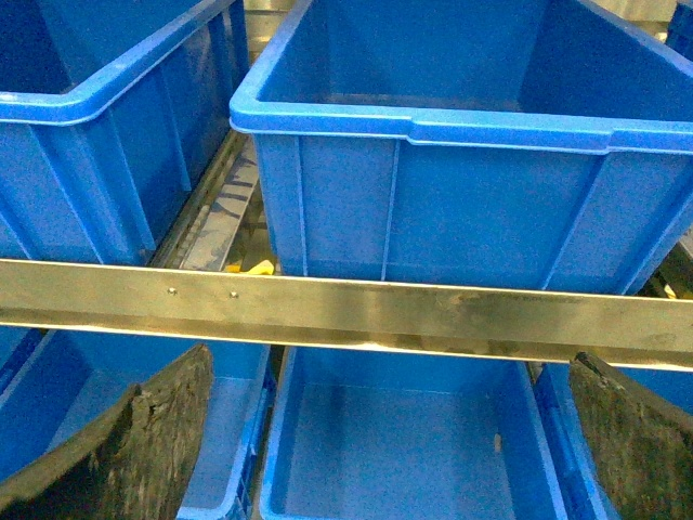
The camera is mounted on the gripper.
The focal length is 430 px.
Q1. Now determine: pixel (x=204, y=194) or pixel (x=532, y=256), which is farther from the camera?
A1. pixel (x=204, y=194)

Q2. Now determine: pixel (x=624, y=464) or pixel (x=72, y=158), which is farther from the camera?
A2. pixel (x=72, y=158)

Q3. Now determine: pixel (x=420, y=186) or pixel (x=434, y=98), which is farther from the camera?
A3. pixel (x=434, y=98)

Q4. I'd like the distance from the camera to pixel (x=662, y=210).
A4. about 31.0cm

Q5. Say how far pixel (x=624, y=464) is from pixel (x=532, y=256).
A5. about 29.0cm

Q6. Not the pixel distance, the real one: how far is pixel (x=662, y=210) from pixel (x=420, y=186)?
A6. about 17.6cm

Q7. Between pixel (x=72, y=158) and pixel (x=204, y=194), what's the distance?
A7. about 18.1cm

